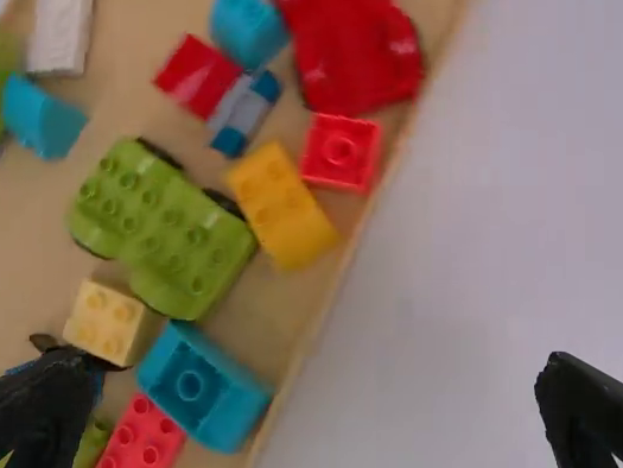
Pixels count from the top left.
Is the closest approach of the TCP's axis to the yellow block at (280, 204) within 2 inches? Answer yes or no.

Yes.

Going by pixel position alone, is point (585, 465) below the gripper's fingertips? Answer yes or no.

Yes.

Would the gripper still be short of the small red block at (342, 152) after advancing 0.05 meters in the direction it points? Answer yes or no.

Yes.

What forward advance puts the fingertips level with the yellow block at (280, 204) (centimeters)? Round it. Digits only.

12

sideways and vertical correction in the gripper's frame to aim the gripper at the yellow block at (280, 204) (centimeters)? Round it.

1 to the left, then 2 down

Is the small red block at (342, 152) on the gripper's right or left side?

right

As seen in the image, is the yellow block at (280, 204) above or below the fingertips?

Above.

